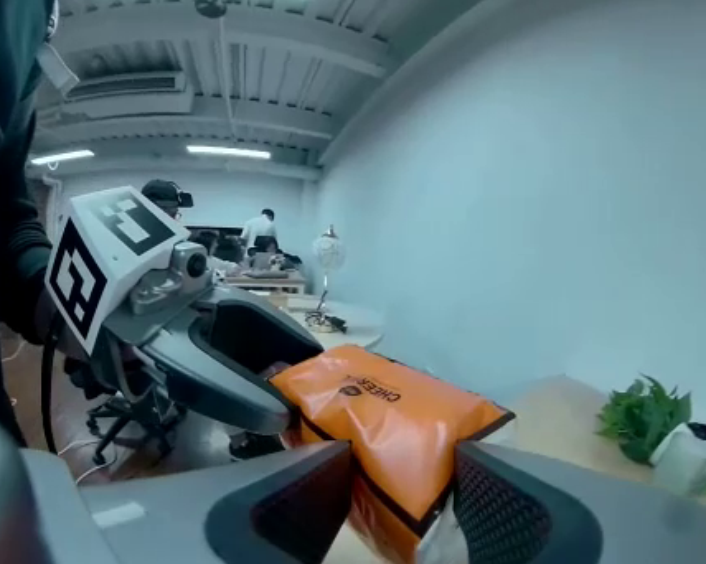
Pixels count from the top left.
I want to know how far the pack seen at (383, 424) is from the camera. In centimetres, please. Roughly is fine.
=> 9 centimetres
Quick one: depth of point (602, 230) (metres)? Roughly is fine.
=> 0.57 metres
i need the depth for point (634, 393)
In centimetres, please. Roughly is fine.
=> 28 centimetres
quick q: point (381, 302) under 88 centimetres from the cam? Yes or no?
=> No
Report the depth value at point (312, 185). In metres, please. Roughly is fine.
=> 4.65 metres
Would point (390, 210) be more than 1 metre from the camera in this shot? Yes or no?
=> Yes
